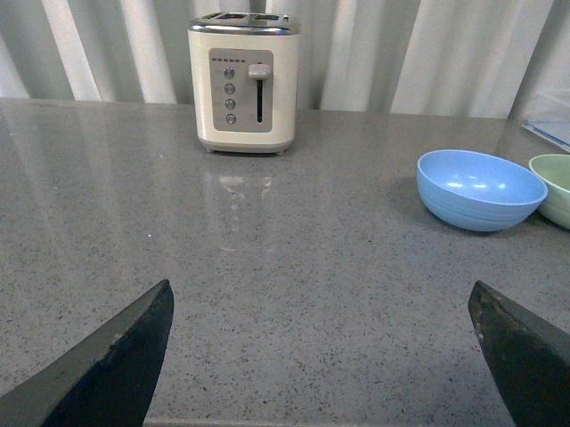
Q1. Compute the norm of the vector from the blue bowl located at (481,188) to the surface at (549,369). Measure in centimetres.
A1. 41.7

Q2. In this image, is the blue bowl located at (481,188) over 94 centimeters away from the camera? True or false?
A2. false

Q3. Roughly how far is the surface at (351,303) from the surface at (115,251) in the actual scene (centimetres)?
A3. 22.9

